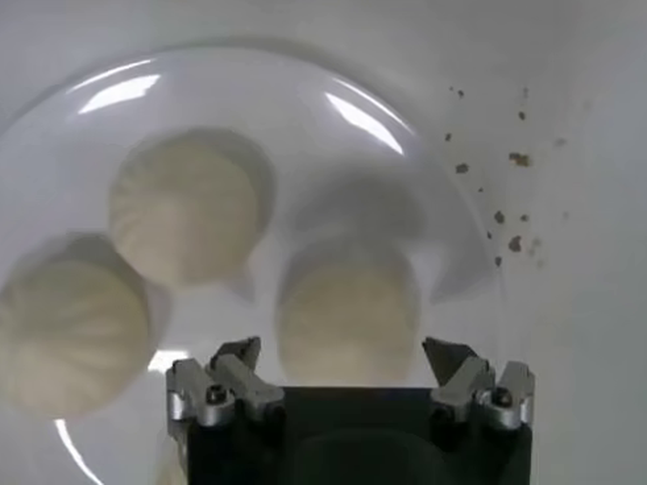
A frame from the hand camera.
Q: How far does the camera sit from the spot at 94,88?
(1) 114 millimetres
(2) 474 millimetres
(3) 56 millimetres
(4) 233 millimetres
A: 4
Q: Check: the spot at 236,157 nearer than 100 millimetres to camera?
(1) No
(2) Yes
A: 1
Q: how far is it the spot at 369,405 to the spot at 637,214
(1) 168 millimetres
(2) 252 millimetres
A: 2
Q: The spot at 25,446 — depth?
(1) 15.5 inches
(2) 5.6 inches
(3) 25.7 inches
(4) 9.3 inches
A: 4
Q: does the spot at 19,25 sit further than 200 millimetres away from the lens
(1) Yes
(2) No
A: 1
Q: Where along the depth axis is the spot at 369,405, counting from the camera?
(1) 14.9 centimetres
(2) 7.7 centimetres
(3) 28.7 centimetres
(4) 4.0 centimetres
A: 1
